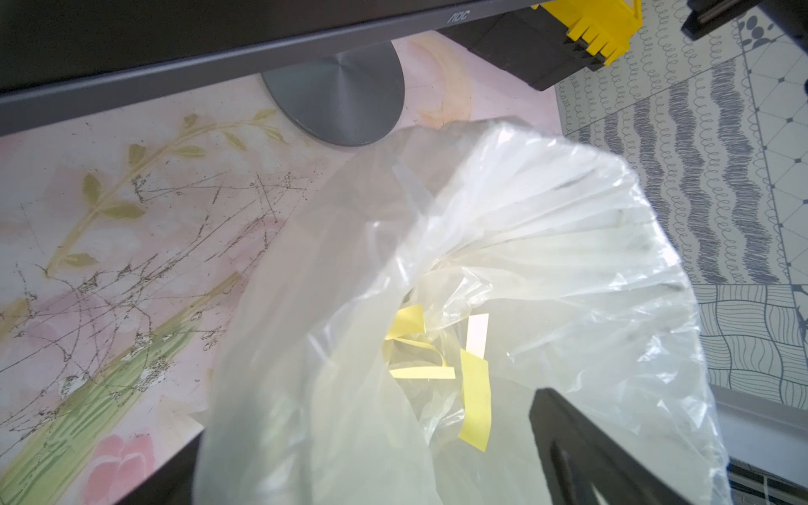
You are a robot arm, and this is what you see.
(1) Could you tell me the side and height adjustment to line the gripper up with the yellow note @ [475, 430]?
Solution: Right by 5.9 centimeters and down by 13.2 centimeters
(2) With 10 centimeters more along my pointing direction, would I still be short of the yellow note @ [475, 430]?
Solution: No
